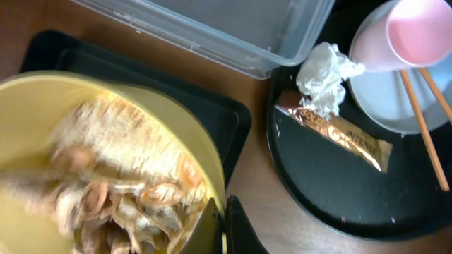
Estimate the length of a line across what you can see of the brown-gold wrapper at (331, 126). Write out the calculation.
Real size ≈ 17.3 cm
Opposite edges: (280, 96), (388, 159)
Size in pixels = sqrt((388 - 280)^2 + (159 - 96)^2) = 125 px
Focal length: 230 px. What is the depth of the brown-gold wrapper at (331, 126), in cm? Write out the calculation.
Distance from the camera = focal length * real size / size in pixels = 230 * 17.3 / 125 = 31.8 cm
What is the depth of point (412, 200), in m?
0.343
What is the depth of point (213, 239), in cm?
6.2
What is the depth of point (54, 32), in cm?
27.2
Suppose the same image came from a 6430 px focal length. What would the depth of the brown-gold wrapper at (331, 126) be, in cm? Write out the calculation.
Distance from the camera = focal length * real size / size in pixels = 6430 * 17.3 / 125 = 889.9 cm
